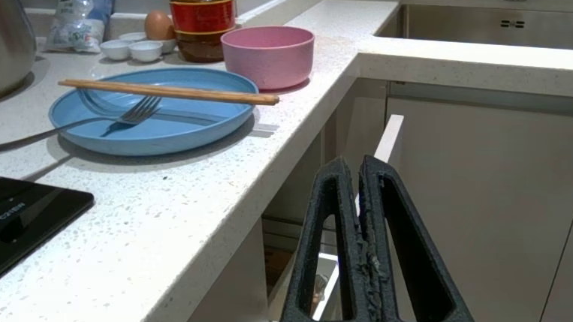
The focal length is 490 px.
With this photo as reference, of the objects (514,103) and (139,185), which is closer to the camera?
(139,185)

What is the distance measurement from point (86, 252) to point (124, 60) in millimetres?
476

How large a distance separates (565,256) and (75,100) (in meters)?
0.78

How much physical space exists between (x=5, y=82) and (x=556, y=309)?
0.93 meters

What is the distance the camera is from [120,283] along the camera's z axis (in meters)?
0.29

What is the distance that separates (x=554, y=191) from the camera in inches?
29.52

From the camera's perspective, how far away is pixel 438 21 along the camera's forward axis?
3.682ft

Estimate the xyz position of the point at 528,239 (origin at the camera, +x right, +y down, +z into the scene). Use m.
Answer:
(0.411, 0.133, 0.804)

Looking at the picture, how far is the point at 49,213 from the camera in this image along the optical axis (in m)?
0.35

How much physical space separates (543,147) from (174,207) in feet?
1.96

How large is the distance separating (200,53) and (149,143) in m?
0.31

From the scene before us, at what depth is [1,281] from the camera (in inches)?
11.45

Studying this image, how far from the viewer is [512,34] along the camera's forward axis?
1.08 meters

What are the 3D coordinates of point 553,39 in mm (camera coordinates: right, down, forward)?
(578, -263, 1048)

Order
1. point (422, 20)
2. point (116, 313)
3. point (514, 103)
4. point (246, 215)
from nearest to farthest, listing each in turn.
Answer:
point (116, 313), point (246, 215), point (514, 103), point (422, 20)

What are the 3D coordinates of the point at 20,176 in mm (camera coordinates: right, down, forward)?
(-222, 14, 414)

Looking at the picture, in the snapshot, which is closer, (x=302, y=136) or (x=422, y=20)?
(x=302, y=136)

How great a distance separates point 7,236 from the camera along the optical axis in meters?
0.33

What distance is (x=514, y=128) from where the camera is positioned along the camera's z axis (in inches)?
28.62

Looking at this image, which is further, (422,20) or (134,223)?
(422,20)

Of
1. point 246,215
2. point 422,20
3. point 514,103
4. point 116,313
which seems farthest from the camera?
point 422,20

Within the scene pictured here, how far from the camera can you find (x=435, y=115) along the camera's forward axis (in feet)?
2.48

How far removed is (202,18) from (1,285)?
47.9 cm
